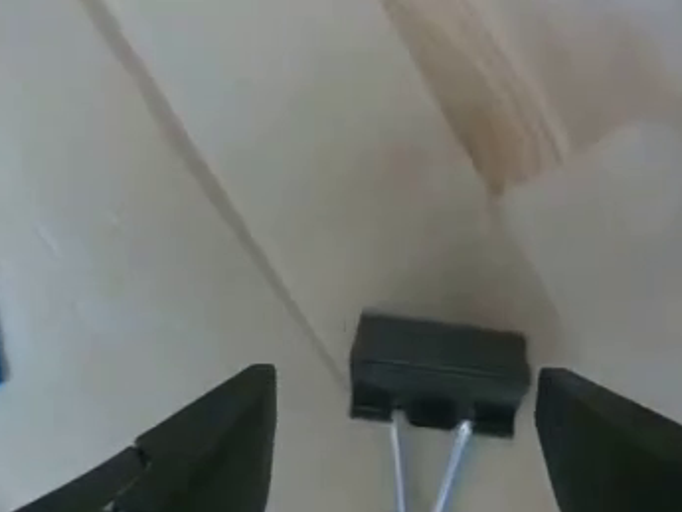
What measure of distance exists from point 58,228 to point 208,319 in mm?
37

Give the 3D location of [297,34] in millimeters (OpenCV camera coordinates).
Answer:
(-8, -40, 118)

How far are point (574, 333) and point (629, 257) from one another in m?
0.017

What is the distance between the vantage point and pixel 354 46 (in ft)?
0.382

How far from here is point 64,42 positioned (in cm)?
12.5

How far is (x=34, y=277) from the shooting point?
138mm

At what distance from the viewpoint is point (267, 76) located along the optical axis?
12.0 cm

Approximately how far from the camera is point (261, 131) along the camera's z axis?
0.123 meters

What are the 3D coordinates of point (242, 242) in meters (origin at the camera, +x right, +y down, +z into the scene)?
(-0.020, -0.003, 0.129)

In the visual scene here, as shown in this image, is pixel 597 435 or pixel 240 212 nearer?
pixel 597 435

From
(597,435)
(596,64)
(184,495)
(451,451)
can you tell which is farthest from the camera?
(451,451)

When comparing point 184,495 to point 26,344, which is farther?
point 26,344

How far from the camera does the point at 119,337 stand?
13.9 centimetres

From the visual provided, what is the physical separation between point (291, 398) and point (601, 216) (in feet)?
0.236

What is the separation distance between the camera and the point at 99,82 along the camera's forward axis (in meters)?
0.126

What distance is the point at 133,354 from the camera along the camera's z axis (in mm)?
139

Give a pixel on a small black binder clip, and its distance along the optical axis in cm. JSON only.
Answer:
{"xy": [439, 374], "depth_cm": 11.6}

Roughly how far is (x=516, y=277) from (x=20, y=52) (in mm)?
106
